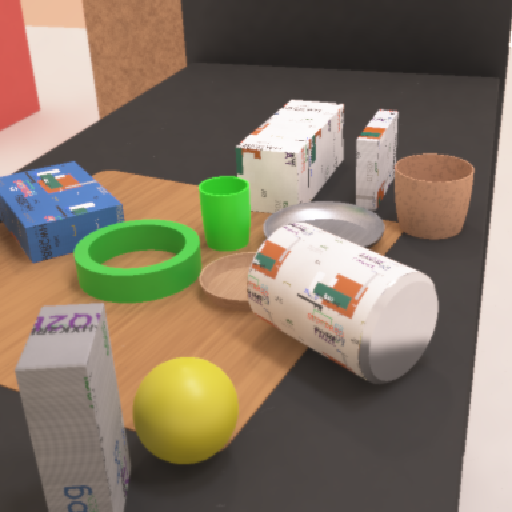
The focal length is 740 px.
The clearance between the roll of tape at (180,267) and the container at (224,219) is 1.4 cm.
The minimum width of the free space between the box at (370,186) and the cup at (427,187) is 2.4 cm.
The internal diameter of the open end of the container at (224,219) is 3.9 cm.
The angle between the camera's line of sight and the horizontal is 28°.
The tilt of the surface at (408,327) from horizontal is 90°.
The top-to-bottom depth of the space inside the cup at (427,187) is 5.3 cm.
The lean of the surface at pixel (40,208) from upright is 90°.
